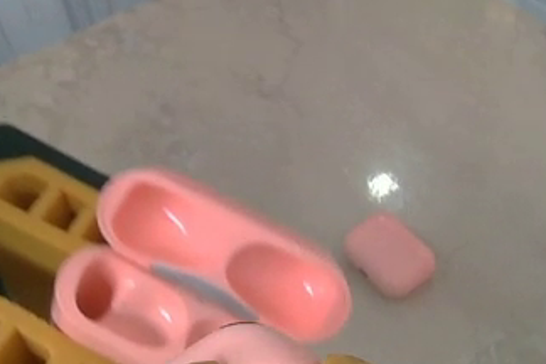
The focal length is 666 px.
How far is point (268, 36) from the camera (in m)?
0.650
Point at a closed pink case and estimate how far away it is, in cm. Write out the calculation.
Pixel: (390, 253)
Opposite edges: (359, 224), (421, 286)
Apparent size = √((421 − 359)² + (286 − 224)²) = 88 px
Physical size ≈ 5.9 cm
Depth = focal length × physical size / apparent size = 666 × 5.9 / 88 = 44.7 cm
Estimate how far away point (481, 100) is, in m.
0.563
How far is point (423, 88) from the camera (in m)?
0.580
